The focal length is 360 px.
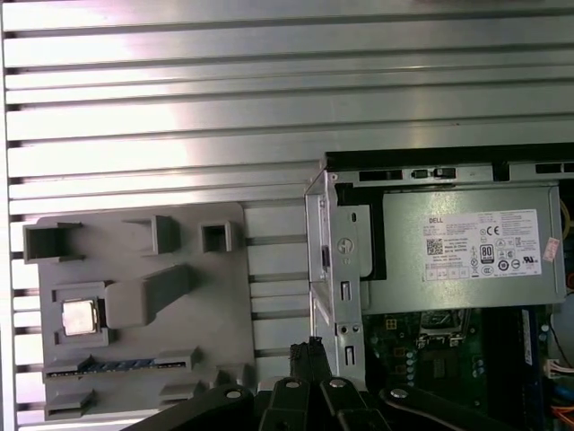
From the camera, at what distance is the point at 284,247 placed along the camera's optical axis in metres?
0.382

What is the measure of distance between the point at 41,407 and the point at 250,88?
16.01 inches

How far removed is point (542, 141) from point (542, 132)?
0.010m

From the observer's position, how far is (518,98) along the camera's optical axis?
1.292ft

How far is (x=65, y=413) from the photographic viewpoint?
34.2cm

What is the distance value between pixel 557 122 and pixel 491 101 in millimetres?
77

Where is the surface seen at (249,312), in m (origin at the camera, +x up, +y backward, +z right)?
(-0.097, -0.374, -0.040)

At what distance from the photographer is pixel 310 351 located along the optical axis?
15.5 cm

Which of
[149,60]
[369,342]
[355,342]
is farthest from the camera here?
[149,60]

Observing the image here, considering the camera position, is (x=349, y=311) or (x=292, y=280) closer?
(x=349, y=311)

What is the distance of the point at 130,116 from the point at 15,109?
0.416ft

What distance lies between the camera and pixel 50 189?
0.379m

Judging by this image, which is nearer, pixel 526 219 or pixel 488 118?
pixel 526 219

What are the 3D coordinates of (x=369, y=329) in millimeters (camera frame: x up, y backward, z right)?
(-113, -362, 85)

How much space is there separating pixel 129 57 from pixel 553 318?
1.772ft

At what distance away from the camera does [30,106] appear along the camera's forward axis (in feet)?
1.256

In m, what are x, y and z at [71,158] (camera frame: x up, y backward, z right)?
(0.066, -0.380, -0.234)

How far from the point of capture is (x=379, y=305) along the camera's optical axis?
0.733ft

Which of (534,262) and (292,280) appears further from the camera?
(292,280)

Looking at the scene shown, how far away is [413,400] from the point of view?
9.8 centimetres

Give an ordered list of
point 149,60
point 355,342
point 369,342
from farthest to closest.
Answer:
point 149,60 → point 369,342 → point 355,342

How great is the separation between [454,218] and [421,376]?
214mm

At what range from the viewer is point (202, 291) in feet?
1.221
